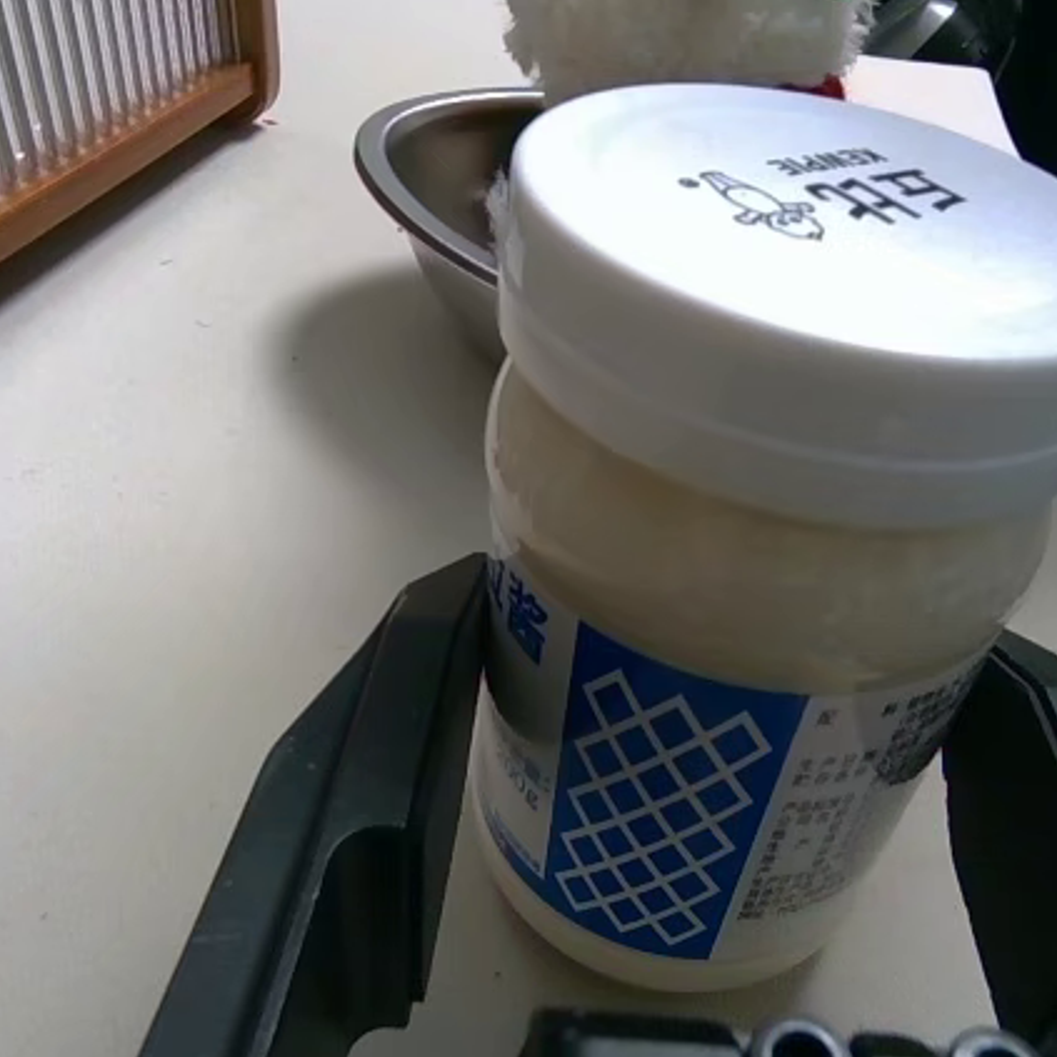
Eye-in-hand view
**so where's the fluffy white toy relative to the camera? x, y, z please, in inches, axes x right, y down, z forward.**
[-0.3, -4.0, 7.4]

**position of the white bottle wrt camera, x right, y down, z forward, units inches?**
[0.4, -0.5, 2.4]

